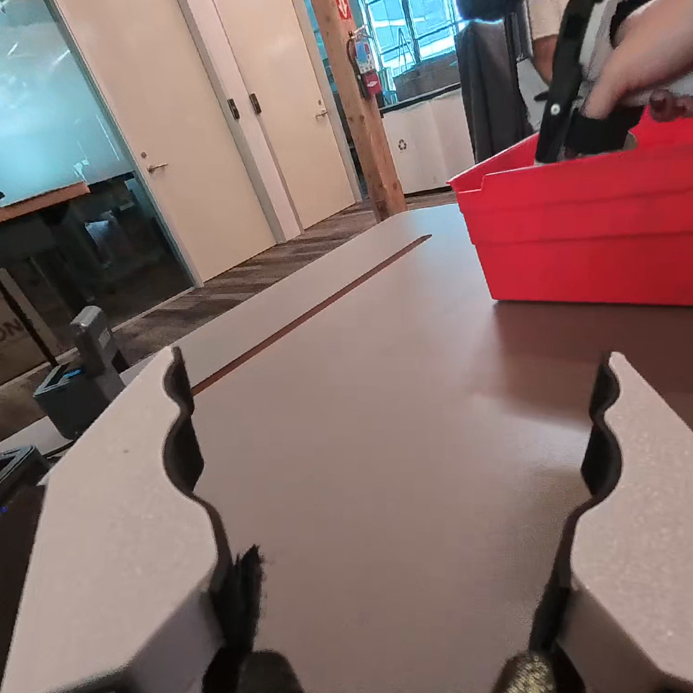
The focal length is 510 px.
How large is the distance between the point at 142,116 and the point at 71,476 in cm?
450.5

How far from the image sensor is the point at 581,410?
25.7 centimetres

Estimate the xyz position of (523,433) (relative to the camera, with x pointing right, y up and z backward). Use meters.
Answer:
(0.095, -0.047, -0.256)

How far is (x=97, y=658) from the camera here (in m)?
0.060

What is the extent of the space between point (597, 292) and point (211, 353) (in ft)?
1.227

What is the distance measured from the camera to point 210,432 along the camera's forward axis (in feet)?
1.257

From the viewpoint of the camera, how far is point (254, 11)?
4648 millimetres

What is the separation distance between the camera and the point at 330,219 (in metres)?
5.159

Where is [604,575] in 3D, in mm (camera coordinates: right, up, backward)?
(36, -32, -65)

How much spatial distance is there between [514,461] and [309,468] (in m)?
0.119

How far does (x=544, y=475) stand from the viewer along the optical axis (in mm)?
224

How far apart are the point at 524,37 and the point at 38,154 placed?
10.457 feet

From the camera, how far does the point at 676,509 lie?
0.243 feet

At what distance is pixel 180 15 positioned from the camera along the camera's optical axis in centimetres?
422.0

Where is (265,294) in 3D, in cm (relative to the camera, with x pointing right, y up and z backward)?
(-10.2, 6.3, -69.1)

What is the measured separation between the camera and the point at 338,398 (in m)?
0.361
